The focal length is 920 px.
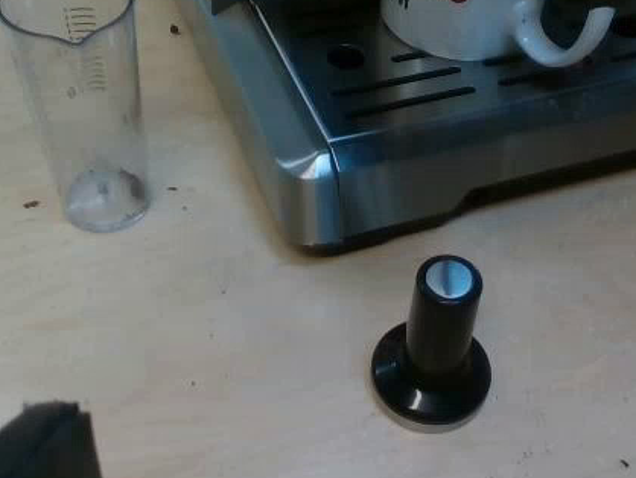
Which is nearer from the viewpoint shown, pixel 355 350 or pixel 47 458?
pixel 47 458

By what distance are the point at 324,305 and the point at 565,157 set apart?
5.33 inches

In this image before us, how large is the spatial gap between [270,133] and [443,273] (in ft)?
0.381

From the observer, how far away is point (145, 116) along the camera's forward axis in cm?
48.6

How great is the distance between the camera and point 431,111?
16.26 inches

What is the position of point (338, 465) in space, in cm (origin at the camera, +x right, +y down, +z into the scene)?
(0.8, 8.8, 35.6)

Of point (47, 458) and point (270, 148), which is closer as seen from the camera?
point (47, 458)

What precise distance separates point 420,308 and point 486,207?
0.132m

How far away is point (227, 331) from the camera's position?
0.397 meters

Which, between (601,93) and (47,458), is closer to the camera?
(47,458)

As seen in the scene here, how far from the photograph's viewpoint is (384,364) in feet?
1.234

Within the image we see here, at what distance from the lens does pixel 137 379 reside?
37.8 cm

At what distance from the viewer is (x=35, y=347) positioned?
387 mm

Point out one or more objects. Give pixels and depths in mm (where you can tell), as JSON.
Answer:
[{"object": "tamper", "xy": [432, 347], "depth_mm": 347}, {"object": "espresso machine", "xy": [309, 165], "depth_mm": 392}, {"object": "empty measuring glass", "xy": [81, 96]}]

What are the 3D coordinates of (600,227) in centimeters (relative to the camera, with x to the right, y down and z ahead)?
(13.8, -0.6, 44.7)

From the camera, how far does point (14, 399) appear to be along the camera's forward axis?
37.1 cm

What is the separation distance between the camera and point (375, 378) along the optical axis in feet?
1.230

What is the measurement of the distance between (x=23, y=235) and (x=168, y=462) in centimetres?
13.7
